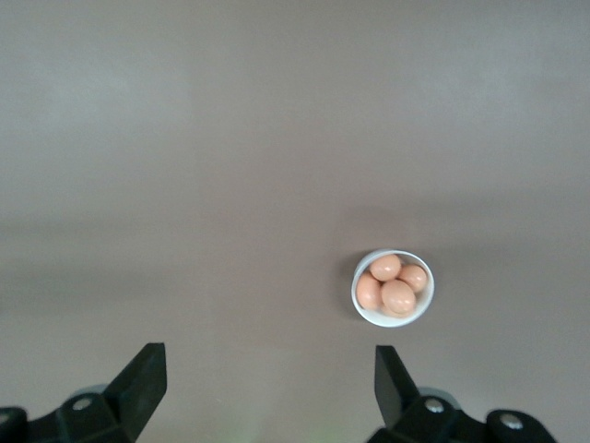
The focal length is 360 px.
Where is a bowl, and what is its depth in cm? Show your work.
Position in the image: (425, 295)
Edge pixels: (351, 288), (433, 288)
Apparent size = 433 - 351 = 82 px
True size ≈ 12.3 cm
Depth = focal length × true size / apparent size = 360 × 12.3 / 82 = 54.0 cm
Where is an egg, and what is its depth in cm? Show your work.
Position in the image: (385, 268)
Edge pixels: (373, 274), (400, 262)
Apparent size = √((400 - 373)² + (274 - 262)²) = 30 px
True size ≈ 4.4 cm
Depth = focal length × true size / apparent size = 360 × 4.4 / 30 = 52.8 cm
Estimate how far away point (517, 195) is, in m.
0.534
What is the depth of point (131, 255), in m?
0.536
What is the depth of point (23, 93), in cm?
47.5
